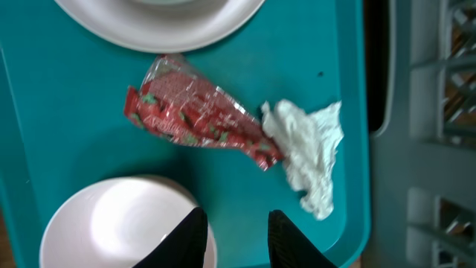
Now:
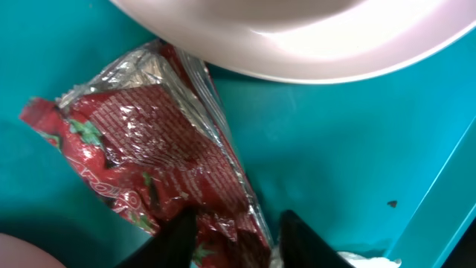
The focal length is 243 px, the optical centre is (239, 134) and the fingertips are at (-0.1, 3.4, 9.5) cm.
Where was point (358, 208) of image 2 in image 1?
[302, 85]
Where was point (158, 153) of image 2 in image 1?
[181, 96]
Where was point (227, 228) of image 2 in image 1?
[229, 120]
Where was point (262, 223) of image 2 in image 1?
[245, 111]
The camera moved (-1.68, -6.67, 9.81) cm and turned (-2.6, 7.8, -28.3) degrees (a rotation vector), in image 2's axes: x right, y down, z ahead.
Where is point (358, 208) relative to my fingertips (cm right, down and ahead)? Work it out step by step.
Match in image 1: (302, 85)
Lens distortion: small
Without the rotation = (302, 85) rotated by (2.6, -7.8, 28.3) degrees = (287, 103)
Disparity in y = 103 − 208 = -105 px
Pixels from centre = 103 − 134 = -31 px
Depth = (focal length × move down − pixels from centre × move ahead) / disparity = (243 × (-6.67) − (-31) × 9.81) / (-105) = (-1620.81 − (-304.11)) / (-105) = -1316.7 / (-105) = 12.5 cm
Right of the camera = (x − centre x) × depth / focal length = (358 − 239) × 12.5 / 243 = 6.1 cm
Down from the camera = (y − centre y) × depth / focal length = (208 − 134) × 12.5 / 243 = 3.8 cm
From the fingertips = (right, down, depth) − fingertips = (6.1, 3.8, 12.5) − (-0.1, 3.4, 9.5) = (6.2, 0.4, 3.0) cm
Is that point where the fingertips would close? no
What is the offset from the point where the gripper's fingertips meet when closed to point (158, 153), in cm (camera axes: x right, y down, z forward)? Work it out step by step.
Match in image 1: (181, 96)
Lens distortion: small
Without the rotation = (181, 96) rotated by (2.6, -7.8, 28.3) degrees = (175, 51)
Disparity in y = 51 − 153 = -102 px
Pixels from centre = 51 − 134 = -83 px
Depth = (focal length × move down − pixels from centre × move ahead) / disparity = (243 × (-6.67) − (-83) × 9.81) / (-102) = (-1620.81 − (-814.23)) / (-102) = -806.58 / (-102) = 7.9 cm
Right of the camera = (x − centre x) × depth / focal length = (158 − 239) × 7.9 / 243 = -2.6 cm
Down from the camera = (y − centre y) × depth / focal length = (153 − 134) × 7.9 / 243 = 0.6 cm
From the fingertips = (right, down, depth) − fingertips = (-2.6, 0.6, 7.9) − (-0.1, 3.4, 9.5) = (-2.5, -2.8, -1.6) cm
Is that point where the fingertips would close? no
